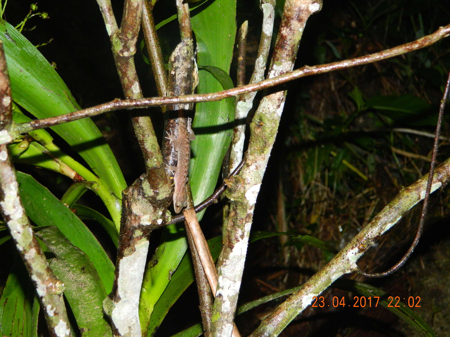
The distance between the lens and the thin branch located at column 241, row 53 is 39 centimeters.
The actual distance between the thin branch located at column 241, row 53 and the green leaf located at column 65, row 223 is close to 22 centimeters.
